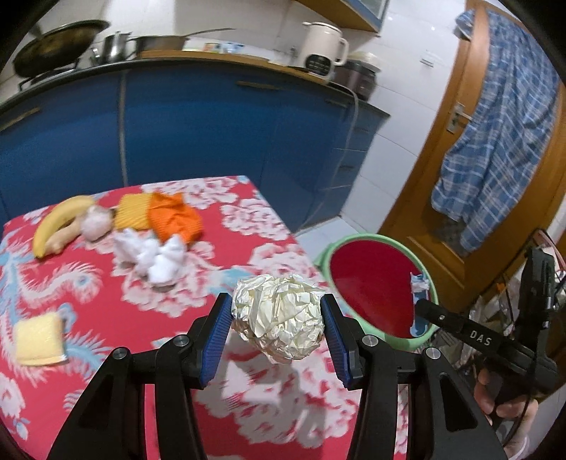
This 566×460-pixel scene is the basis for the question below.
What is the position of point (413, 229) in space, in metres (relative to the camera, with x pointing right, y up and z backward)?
(0.782, 0.076, -1.094)

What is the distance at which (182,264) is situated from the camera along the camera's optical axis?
0.243m

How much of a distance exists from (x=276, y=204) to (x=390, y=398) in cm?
91.6

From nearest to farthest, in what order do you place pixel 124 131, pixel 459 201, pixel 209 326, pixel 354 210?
1. pixel 209 326
2. pixel 124 131
3. pixel 459 201
4. pixel 354 210

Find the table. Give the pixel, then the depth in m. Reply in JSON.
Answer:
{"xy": [106, 301], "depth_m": 0.179}

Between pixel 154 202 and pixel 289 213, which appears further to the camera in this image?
pixel 289 213

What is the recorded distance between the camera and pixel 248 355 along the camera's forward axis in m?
0.189

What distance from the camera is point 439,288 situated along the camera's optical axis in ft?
3.403

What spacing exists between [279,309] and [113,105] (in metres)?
0.528

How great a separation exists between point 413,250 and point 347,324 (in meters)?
1.294

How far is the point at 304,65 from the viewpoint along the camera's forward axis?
0.671 metres

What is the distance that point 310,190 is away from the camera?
40.90 inches

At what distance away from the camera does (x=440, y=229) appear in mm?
963

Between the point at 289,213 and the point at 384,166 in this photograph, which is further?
the point at 384,166

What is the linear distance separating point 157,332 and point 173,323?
0.066 feet

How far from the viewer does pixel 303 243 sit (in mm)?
1193

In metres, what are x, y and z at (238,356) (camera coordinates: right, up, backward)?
(-0.037, -0.108, -0.186)

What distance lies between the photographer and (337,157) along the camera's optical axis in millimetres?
1000
